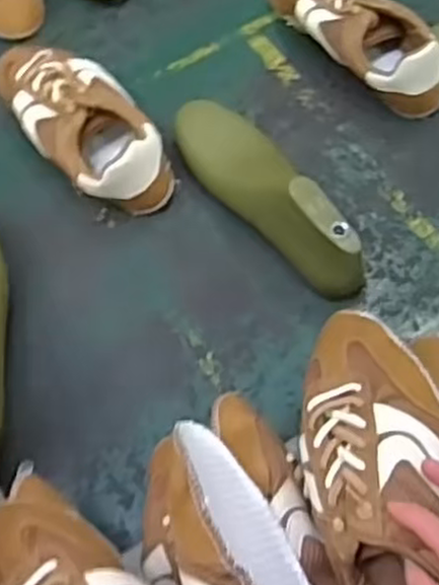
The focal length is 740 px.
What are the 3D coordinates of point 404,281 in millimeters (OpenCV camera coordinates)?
(182, -11, 716)

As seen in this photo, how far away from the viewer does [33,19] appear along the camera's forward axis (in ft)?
2.775

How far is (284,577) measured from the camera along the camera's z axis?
44.5 centimetres

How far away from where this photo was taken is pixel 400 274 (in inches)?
28.31

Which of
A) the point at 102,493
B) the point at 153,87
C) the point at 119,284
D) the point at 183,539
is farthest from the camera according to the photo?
the point at 153,87

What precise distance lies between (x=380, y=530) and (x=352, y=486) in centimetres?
3.1

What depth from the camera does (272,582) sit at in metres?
0.429

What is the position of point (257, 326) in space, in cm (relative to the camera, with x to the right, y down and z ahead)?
(3.7, 3.3, 70.5)

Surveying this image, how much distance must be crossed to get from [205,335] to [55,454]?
171mm

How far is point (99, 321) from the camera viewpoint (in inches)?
28.08

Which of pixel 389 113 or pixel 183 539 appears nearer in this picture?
pixel 183 539

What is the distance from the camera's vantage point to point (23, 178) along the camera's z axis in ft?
2.521

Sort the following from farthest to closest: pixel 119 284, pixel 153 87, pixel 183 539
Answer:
1. pixel 153 87
2. pixel 119 284
3. pixel 183 539

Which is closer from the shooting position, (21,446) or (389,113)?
(21,446)

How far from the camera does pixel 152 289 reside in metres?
0.725

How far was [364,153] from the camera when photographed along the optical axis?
0.775 metres

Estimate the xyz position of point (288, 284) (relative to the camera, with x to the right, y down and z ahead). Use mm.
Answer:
(68, -7, 715)

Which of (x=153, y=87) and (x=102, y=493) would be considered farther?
(x=153, y=87)

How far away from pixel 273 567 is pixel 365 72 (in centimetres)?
51.9

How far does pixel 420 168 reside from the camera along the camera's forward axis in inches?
30.18

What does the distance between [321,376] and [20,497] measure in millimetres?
222

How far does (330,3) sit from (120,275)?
0.367 metres

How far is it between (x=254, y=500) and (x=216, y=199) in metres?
0.352
